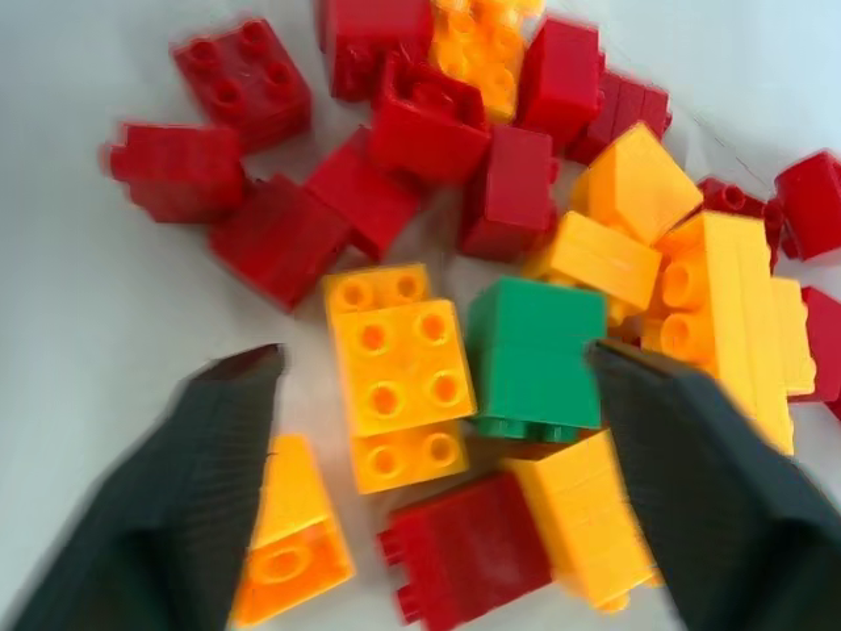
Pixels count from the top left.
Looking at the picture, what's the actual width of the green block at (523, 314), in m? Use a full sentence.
A grasp on the green block at (523, 314) requires a jaw opening of about 0.018 metres.
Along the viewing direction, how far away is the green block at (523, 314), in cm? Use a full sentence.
From the viewpoint of this photo, the green block at (523, 314) is 13.7 centimetres away.
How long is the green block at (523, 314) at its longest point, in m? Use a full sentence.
In the real world, the longest dimension of the green block at (523, 314) is about 0.039 metres.
